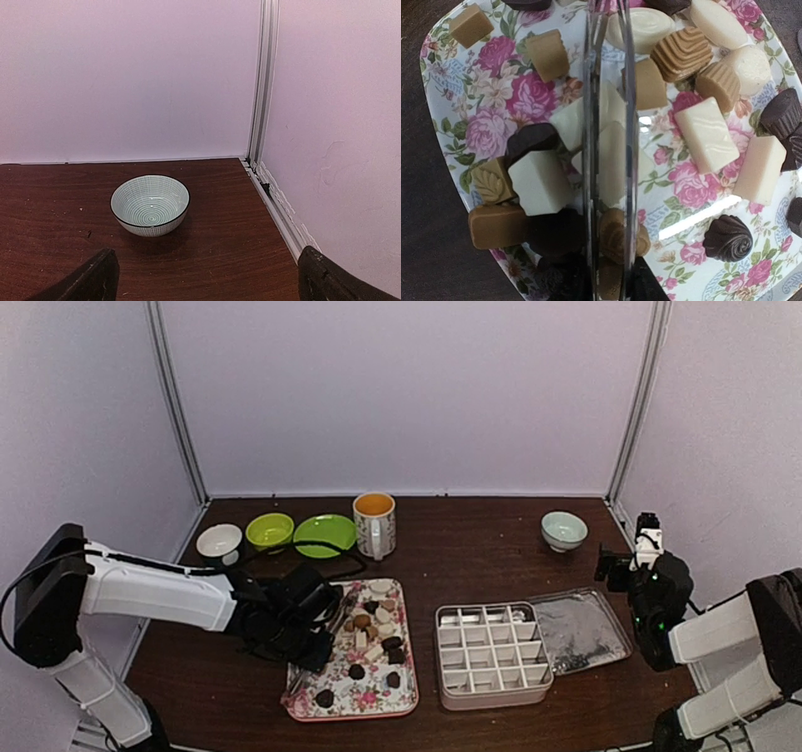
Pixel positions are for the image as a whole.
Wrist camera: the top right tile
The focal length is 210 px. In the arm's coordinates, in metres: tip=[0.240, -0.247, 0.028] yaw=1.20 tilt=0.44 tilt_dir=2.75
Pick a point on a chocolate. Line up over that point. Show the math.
Chocolate: pixel (706, 132)
Spot straight below the gripper: (609, 263)
Error right in the picture ≈ 0.045 m
Error up in the picture ≈ 0.065 m
Picture right, in the arm's axes = (cos(yaw), sin(yaw)) = (cos(1.20), sin(1.20)) = (0.362, 0.932)
Picture up, in the arm's axes = (-sin(yaw), cos(yaw)) = (-0.932, 0.362)
Move = error right * picture right + error up * picture up = 0.045 * (0.362, 0.932) + 0.065 * (-0.932, 0.362) = (-0.044, 0.065) m
New position = tip + move = (0.240, -0.247) + (-0.044, 0.065) = (0.196, -0.182) m
Length of the move = sqrt((-0.044)^2 + 0.065^2) = 0.078 m
Already lined up (within 0.02 m)? 0.078 >= 0.02, so no
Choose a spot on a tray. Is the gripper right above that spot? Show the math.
Tray: pixel (495, 87)
Spot straight below the gripper: (609, 263)
Error right in the picture ≈ -0.066 m
Error up in the picture ≈ 0.092 m
Picture right, in the arm's axes = (cos(yaw), sin(yaw)) = (cos(1.20), sin(1.20)) = (0.362, 0.932)
Picture up, in the arm's axes = (-sin(yaw), cos(yaw)) = (-0.932, 0.362)
Move = error right * picture right + error up * picture up = -0.066 * (0.362, 0.932) + 0.092 * (-0.932, 0.362) = (-0.110, -0.028) m
New position = tip + move = (0.240, -0.247) + (-0.110, -0.028) = (0.130, -0.275) m
Length of the move = sqrt((-0.110)^2 + (-0.028)^2) = 0.114 m
Lined up (within 0.02 m)? 0.114 >= 0.02, so no
